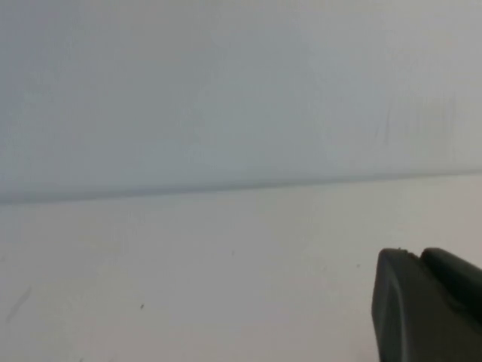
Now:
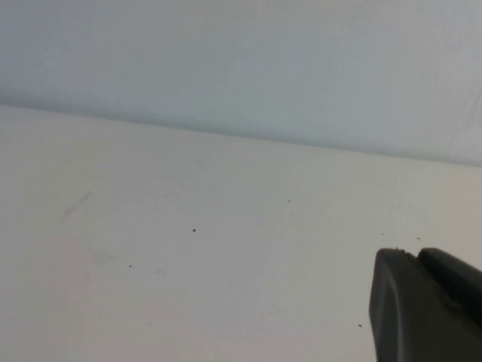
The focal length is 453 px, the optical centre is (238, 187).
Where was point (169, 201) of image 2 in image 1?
[115, 288]
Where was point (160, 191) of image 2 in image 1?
[104, 279]
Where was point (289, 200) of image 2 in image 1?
[233, 261]
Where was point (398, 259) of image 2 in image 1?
on the gripper
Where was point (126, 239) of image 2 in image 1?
[76, 342]
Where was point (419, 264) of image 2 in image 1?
on the gripper
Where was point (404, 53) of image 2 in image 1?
[312, 100]
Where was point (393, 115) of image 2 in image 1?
[316, 155]
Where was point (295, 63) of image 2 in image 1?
[216, 125]
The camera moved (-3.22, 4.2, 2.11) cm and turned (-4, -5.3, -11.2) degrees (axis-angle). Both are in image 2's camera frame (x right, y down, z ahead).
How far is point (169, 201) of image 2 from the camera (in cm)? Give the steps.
Same point in image 1: (115, 288)
Lens distortion: small
Without the rotation = (115, 288) rotated by (4, 5.3, 11.2) degrees = (146, 233)
Disparity in y = 233 - 201 = 32 px
Pixels from centre = 233 - 187 = 46 px
Depth = (focal length * move down - pixels from centre * move ahead) / disparity = (453 * 4.2 - 46 * 2.11) / 32 = (1902.6 - 97.06) / 32 = 1805.54 / 32 = 56.4 cm
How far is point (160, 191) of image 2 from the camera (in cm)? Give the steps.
Same point in image 1: (104, 279)
Lens distortion: small
Without the rotation = (104, 279) rotated by (4, 5.3, 11.2) degrees = (138, 222)
Disparity in y = 222 - 191 = 31 px
Pixels from centre = 222 - 187 = 35 px
Depth = (focal length * move down - pixels from centre * move ahead) / disparity = (453 * 4.2 - 35 * 2.11) / 31 = (1902.6 - 73.85) / 31 = 1828.75 / 31 = 59.0 cm
